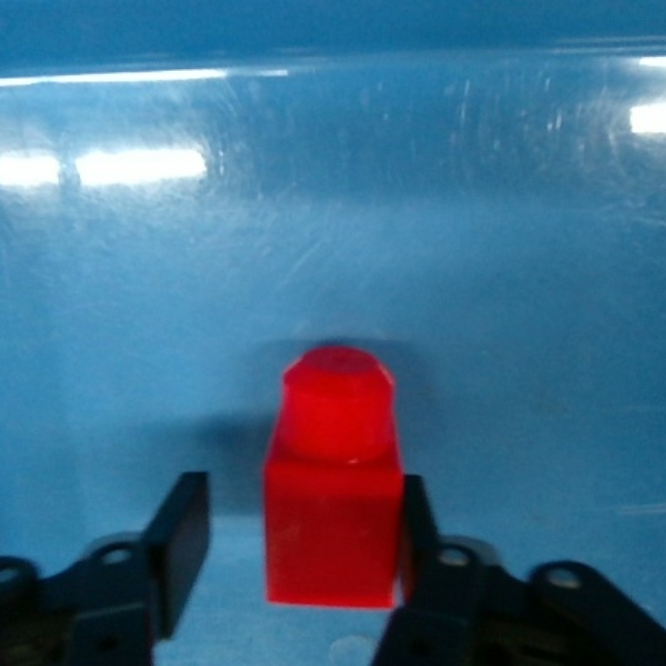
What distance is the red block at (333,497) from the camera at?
About 5.2 inches from the camera.
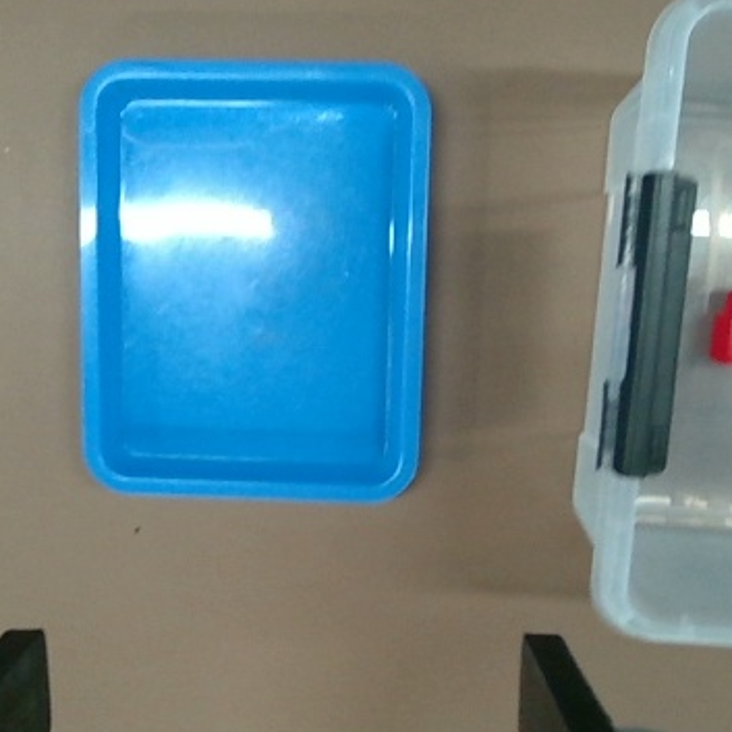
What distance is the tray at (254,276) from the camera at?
About 25.1 inches from the camera.
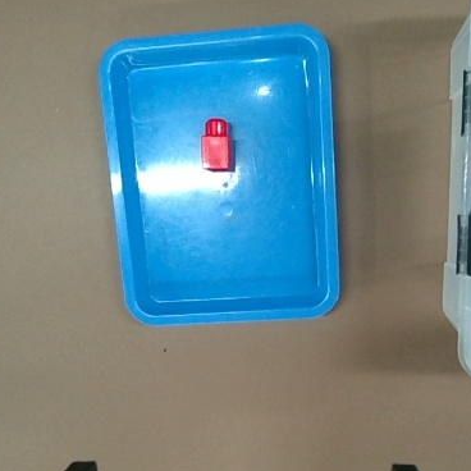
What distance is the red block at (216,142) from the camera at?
About 22.2 inches from the camera.
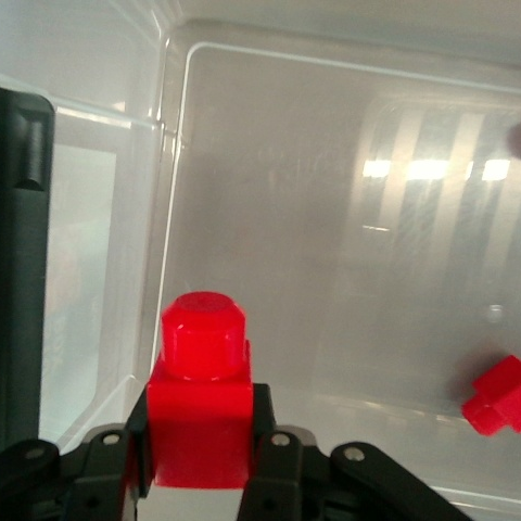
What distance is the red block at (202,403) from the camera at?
About 4.7 inches from the camera.
